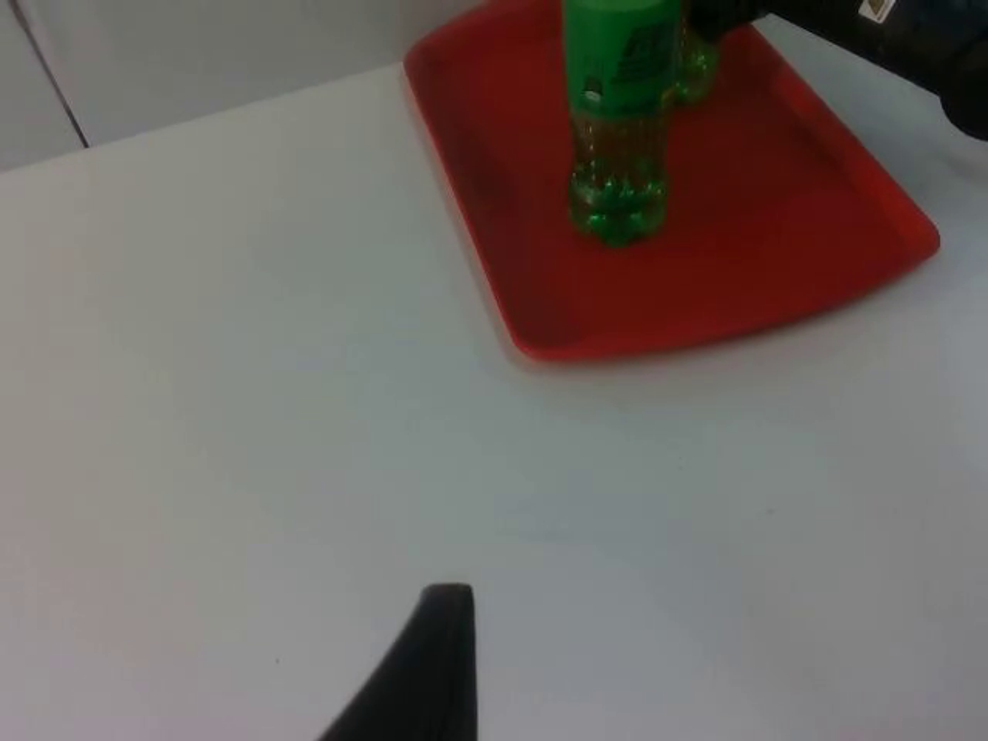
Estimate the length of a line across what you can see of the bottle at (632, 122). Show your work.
Real span ≈ 5.3 cm
Endpoints: (571, 122), (667, 122)
Apparent span = 667 − 571 = 96 px
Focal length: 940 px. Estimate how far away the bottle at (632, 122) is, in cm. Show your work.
Depth = focal length × real span / apparent span = 940 × 5.3 / 96 = 51.9 cm
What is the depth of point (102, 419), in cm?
53.6
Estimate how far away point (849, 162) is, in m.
0.61
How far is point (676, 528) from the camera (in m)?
0.46
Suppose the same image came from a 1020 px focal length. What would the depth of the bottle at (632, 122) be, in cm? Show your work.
Depth = focal length × real span / apparent span = 1020 × 5.3 / 96 = 56.3 cm
